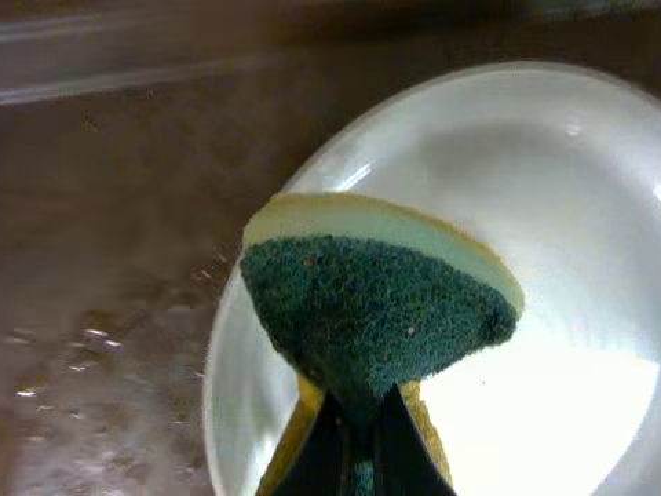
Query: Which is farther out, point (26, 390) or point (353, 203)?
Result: point (26, 390)
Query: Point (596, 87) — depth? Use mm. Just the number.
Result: 140
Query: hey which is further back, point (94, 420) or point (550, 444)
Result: point (550, 444)
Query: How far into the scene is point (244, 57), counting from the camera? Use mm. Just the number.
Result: 130
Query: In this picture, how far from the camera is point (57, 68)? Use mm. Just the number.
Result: 123
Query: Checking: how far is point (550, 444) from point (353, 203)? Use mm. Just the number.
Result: 139
